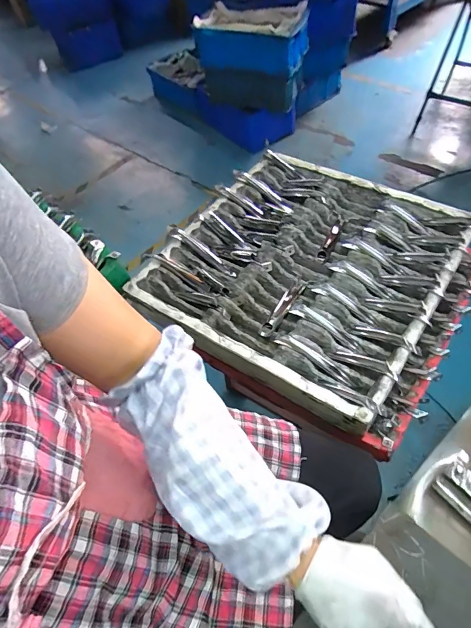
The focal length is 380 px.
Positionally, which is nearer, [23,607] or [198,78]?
[23,607]

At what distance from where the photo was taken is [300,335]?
0.701 m

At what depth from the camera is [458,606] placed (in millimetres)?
319

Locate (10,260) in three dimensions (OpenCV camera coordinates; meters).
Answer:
(-0.140, -0.032, 0.271)

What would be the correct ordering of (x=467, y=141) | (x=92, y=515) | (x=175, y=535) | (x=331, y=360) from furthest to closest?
(x=467, y=141)
(x=331, y=360)
(x=175, y=535)
(x=92, y=515)

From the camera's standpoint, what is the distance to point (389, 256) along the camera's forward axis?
78.5 cm

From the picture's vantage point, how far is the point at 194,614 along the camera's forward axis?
37.9cm

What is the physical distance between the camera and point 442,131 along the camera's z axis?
81.98 inches

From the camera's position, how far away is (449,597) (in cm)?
32.5

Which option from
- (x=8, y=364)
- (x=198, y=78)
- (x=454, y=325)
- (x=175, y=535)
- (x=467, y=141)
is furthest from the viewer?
(x=198, y=78)

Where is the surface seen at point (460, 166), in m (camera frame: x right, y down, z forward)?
(1.121, -0.717, 1.827)

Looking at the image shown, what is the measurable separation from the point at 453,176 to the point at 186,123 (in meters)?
1.487

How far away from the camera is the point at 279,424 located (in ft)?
1.879

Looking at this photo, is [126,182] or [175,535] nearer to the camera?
[175,535]

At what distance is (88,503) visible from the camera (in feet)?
1.208

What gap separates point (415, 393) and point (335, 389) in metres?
0.200

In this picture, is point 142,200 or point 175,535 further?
point 142,200

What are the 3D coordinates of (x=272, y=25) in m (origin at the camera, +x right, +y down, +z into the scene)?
(0.177, -1.220, 1.743)

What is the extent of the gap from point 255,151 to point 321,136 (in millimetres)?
454

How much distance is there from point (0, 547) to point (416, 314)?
64.1cm

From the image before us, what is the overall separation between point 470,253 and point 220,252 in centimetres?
58.3

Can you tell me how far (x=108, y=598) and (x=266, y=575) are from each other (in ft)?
0.509

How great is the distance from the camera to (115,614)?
0.359 metres
